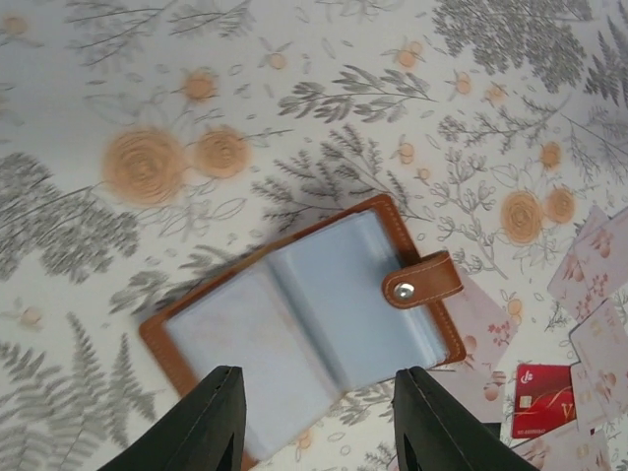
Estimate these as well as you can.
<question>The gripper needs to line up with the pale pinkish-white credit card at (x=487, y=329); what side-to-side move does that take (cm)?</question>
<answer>Close to 12 centimeters right.</answer>
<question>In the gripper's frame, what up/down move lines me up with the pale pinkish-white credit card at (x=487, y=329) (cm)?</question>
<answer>Go 11 centimeters down.</answer>
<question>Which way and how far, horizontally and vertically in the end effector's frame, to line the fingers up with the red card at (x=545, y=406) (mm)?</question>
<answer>The in-plane displacement from the gripper axis to the red card at (x=545, y=406) amounts to 171 millimeters right and 180 millimeters down.</answer>
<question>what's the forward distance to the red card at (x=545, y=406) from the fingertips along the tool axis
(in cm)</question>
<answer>17 centimeters from the fingertips.</answer>
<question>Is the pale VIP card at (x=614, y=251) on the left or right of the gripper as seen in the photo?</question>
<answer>Right for the pale VIP card at (x=614, y=251).</answer>
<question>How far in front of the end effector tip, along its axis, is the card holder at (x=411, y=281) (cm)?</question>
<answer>Approximately 11 centimeters.</answer>
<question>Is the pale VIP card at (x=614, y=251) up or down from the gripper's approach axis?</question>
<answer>Go down.</answer>
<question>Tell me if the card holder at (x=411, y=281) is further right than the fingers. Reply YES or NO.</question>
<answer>YES</answer>
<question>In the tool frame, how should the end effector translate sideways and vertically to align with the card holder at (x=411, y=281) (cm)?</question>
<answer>The gripper should go 5 centimeters right and 4 centimeters down.</answer>
